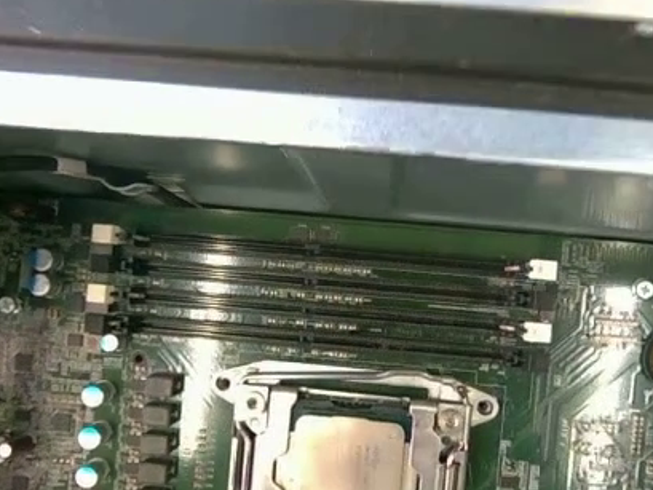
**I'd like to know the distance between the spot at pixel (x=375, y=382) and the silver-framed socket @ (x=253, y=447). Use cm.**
5.0 centimetres.

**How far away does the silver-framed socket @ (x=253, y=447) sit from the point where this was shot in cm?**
22.3 centimetres.

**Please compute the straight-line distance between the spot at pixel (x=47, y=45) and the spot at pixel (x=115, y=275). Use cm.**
15.2 centimetres.

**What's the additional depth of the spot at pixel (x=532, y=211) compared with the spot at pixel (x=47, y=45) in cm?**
9.9 centimetres.

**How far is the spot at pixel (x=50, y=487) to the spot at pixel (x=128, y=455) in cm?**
3.3 centimetres.

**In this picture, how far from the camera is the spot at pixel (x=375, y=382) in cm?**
22.4 centimetres.

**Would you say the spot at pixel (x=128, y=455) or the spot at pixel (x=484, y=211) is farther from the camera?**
The spot at pixel (x=128, y=455).

